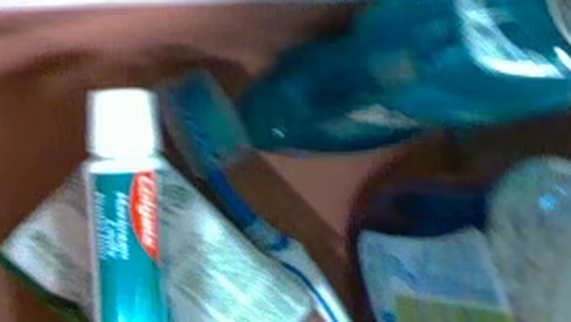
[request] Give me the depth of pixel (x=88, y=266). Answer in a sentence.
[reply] By my estimate, pixel (x=88, y=266) is 0.203 m from the camera.
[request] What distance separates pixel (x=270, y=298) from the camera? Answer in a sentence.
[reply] The distance between the lens and pixel (x=270, y=298) is 0.225 m.
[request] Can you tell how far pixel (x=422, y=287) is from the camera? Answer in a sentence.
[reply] Pixel (x=422, y=287) sits 0.210 m from the camera.
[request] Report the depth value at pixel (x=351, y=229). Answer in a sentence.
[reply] The range from the camera to pixel (x=351, y=229) is 0.264 m.
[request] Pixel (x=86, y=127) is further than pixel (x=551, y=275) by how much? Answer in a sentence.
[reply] The depth offset of pixel (x=86, y=127) relative to pixel (x=551, y=275) is 0.068 m.
